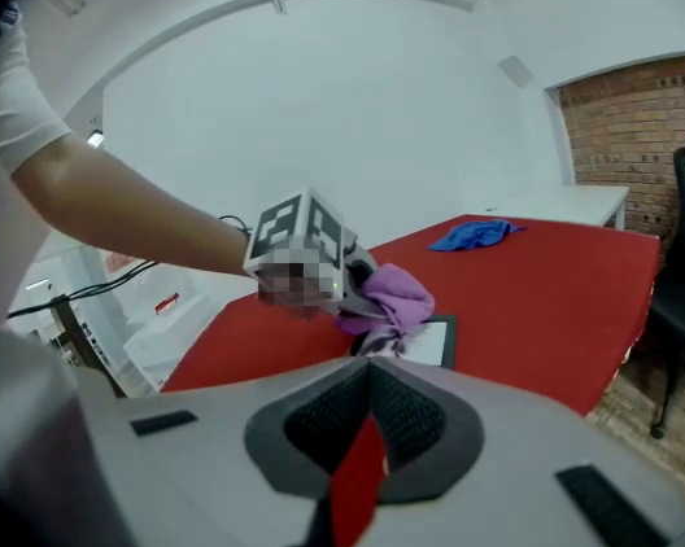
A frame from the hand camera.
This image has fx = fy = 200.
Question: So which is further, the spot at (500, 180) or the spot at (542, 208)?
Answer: spot at (500, 180)

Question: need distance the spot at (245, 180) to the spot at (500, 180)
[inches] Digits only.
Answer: 49.5

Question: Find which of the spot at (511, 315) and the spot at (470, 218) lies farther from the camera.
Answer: spot at (470, 218)

